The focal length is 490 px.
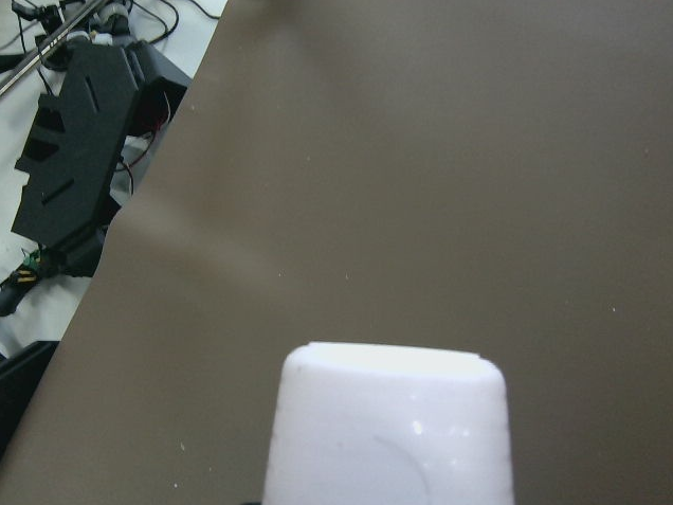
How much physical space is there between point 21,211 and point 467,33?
1.775ft

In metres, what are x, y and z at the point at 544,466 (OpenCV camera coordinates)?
(0.158, 0.162, 0.372)

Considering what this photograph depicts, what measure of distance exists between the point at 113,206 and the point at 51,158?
0.100 m

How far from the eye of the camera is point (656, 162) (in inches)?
15.01

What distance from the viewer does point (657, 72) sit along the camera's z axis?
1.285ft

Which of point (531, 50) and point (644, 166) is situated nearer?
point (644, 166)

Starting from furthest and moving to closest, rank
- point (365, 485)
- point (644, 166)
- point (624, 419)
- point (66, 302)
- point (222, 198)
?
1. point (66, 302)
2. point (222, 198)
3. point (644, 166)
4. point (624, 419)
5. point (365, 485)

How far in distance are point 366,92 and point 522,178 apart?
170mm

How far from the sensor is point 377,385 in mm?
111

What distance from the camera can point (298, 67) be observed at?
0.511 meters

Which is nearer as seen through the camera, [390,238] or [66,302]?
[390,238]

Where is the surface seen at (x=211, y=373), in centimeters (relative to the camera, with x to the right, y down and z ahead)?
(-12.4, 11.9, 48.6)

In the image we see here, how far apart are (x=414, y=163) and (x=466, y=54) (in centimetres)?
11.0

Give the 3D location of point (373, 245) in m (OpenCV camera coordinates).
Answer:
(0.033, -0.007, 0.451)

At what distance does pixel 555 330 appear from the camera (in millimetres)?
386

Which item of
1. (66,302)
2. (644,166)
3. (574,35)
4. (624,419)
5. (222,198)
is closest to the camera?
(624,419)

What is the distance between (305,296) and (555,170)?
0.244m

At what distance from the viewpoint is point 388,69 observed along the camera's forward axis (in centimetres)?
47.5

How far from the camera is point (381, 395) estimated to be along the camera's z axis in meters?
0.110

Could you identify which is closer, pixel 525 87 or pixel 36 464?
pixel 525 87

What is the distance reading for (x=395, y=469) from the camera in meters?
0.104

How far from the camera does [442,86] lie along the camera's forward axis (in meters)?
0.453

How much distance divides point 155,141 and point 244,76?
0.139 metres
